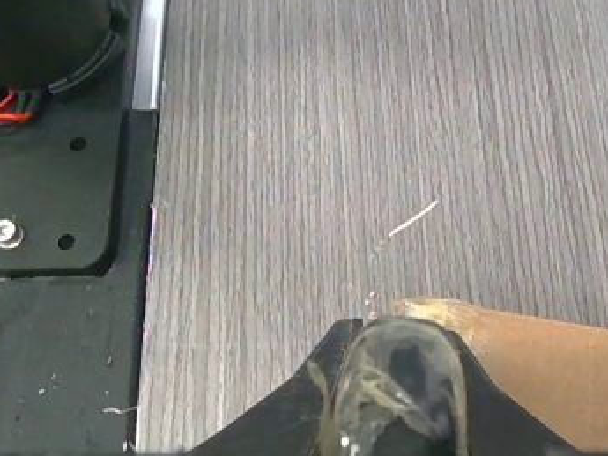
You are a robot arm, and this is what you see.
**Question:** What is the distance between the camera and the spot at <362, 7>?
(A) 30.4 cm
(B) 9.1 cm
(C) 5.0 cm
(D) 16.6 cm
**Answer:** (A) 30.4 cm

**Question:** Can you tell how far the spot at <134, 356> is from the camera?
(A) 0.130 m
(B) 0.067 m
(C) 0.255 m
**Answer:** (C) 0.255 m

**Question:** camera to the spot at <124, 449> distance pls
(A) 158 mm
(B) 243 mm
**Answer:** (B) 243 mm

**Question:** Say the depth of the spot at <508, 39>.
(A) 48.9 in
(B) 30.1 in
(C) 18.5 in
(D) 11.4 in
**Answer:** (D) 11.4 in

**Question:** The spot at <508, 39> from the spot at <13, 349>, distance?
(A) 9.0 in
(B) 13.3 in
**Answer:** (A) 9.0 in

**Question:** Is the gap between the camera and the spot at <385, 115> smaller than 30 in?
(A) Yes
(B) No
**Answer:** (A) Yes

